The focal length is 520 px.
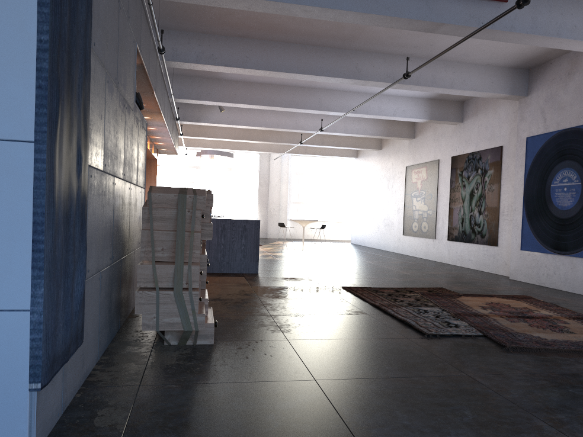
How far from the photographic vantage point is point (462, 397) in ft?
10.3

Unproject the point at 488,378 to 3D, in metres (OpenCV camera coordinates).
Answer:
(1.37, 1.11, 3.56)

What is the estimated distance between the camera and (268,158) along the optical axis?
76.3ft

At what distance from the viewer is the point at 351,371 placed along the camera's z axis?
143 inches

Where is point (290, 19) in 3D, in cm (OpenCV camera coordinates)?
(-1, -295, 787)

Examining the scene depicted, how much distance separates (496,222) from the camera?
10918 mm

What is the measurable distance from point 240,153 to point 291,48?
14310mm

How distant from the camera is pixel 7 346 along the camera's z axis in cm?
222

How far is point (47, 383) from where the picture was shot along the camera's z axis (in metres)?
2.32

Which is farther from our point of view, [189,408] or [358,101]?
[358,101]

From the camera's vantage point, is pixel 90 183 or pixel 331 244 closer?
pixel 90 183

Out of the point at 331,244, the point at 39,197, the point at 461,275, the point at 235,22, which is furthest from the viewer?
the point at 331,244

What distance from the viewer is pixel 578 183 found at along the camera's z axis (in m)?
8.24

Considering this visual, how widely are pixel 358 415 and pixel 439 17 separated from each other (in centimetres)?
515

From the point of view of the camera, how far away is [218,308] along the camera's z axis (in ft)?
19.3

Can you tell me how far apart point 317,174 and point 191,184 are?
565 centimetres

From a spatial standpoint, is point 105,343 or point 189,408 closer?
point 189,408

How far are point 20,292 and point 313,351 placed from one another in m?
2.44

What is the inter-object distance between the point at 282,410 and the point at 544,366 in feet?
7.28

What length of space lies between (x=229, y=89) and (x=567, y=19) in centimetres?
700

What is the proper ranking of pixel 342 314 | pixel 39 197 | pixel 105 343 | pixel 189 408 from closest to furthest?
pixel 39 197
pixel 189 408
pixel 105 343
pixel 342 314

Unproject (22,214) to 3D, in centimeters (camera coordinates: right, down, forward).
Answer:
(-111, -1, 223)

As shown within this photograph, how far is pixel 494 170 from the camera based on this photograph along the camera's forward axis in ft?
36.4
